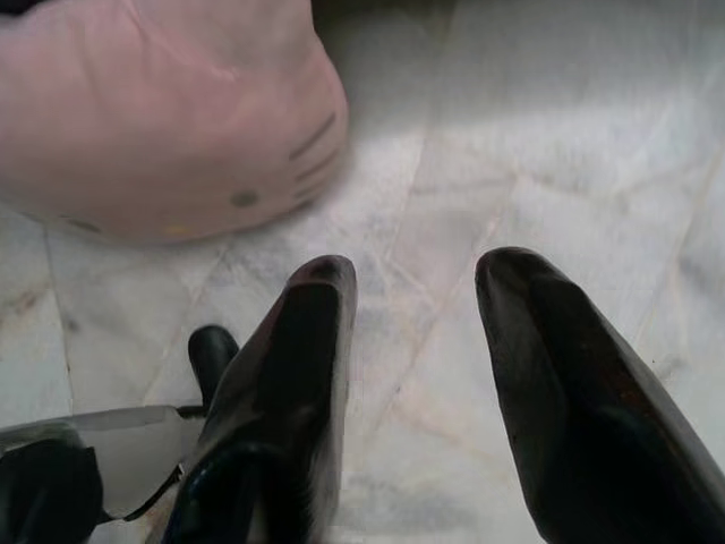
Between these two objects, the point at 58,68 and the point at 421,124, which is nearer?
the point at 58,68

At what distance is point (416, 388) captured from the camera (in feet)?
2.04

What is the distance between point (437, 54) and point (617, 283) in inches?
15.64

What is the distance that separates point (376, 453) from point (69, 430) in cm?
40.4

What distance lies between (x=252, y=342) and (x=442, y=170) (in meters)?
0.59

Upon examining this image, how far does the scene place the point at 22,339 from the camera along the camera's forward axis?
64.1 cm

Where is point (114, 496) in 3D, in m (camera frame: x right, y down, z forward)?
(-0.199, 0.186, 0.364)

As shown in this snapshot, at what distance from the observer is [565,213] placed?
0.62 metres

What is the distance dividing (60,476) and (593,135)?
26.84 inches

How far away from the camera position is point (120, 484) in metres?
0.37

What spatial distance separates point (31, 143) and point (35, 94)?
0.146 ft

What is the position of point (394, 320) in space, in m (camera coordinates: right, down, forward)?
(0.043, 0.074, 0.625)

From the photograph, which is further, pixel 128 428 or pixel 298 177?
pixel 298 177

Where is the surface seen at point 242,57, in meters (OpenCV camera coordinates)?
(-0.099, -0.171, 0.373)

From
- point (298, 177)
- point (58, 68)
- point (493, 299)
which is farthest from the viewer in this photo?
point (298, 177)

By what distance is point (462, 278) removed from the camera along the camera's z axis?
0.62 meters

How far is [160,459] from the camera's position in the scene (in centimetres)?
41.4

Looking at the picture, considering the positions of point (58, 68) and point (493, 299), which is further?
point (58, 68)

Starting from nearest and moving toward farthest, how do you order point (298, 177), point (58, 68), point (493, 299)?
point (493, 299)
point (58, 68)
point (298, 177)

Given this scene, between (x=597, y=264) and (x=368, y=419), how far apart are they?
37.7 cm

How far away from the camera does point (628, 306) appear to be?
615 mm

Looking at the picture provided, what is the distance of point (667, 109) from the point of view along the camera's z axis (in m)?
0.61

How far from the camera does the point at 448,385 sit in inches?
24.46
